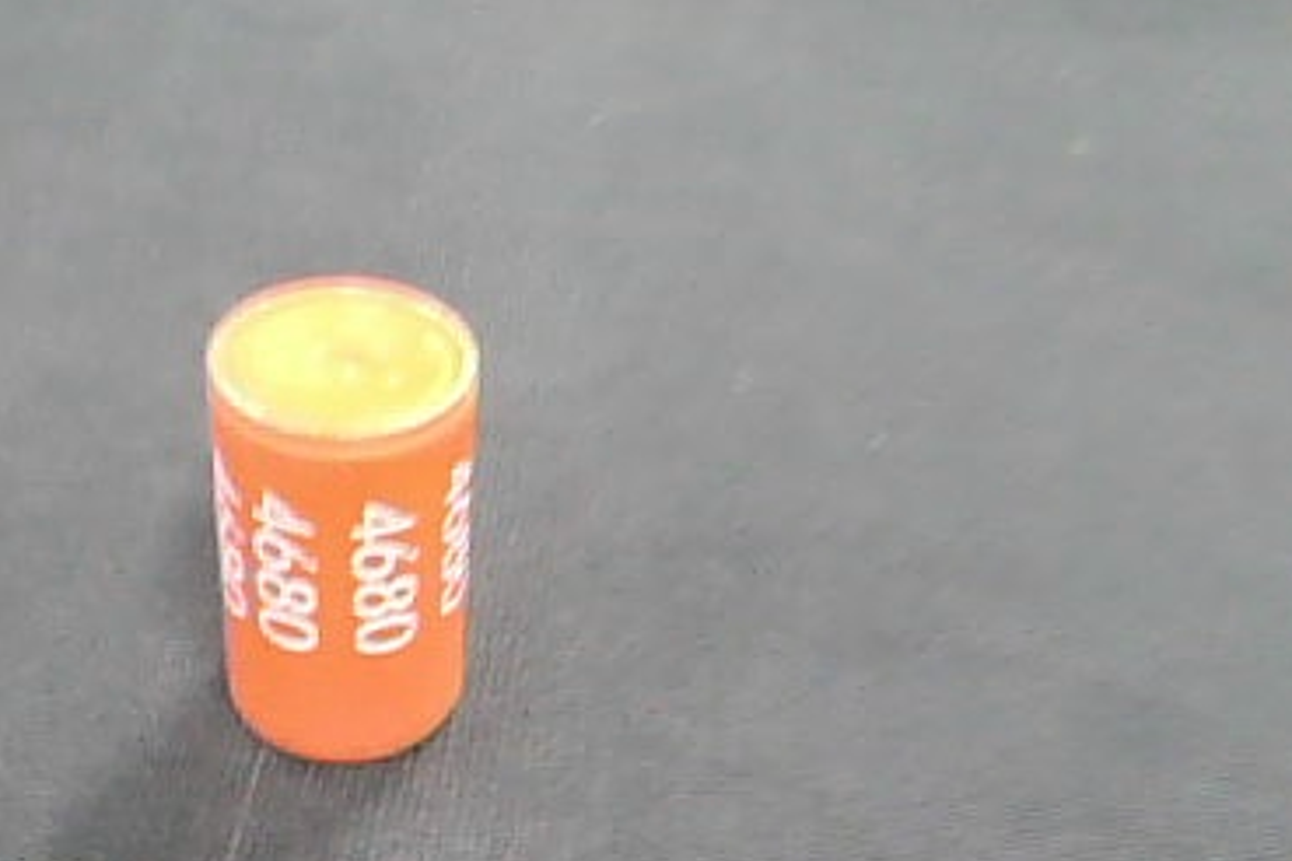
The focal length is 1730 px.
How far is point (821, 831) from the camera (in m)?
0.308
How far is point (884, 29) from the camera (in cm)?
57.3
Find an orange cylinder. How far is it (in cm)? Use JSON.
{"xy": [341, 379], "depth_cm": 27.4}
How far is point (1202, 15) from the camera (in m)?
0.601
